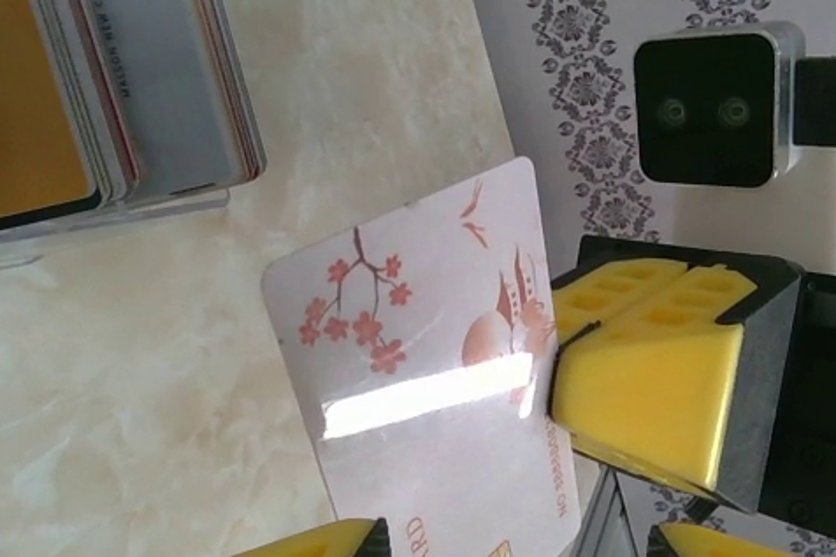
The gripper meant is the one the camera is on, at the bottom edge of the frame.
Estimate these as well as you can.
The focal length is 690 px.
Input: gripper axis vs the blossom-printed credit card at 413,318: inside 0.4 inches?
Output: No
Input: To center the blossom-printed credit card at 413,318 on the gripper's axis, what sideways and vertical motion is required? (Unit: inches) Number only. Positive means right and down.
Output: (-0.7, -0.8)
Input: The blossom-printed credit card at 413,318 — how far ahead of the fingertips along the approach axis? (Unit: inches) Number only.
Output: 1.2
